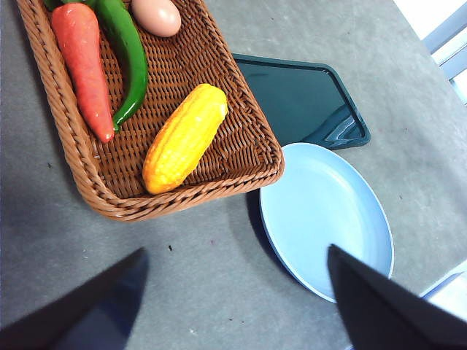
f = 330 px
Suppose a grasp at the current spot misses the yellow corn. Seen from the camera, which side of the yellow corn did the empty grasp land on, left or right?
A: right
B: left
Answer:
A
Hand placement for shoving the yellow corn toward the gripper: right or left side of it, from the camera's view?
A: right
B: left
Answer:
B
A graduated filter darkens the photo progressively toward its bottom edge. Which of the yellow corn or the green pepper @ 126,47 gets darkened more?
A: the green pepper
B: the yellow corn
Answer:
B
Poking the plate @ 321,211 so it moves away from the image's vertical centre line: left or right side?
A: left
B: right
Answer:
A
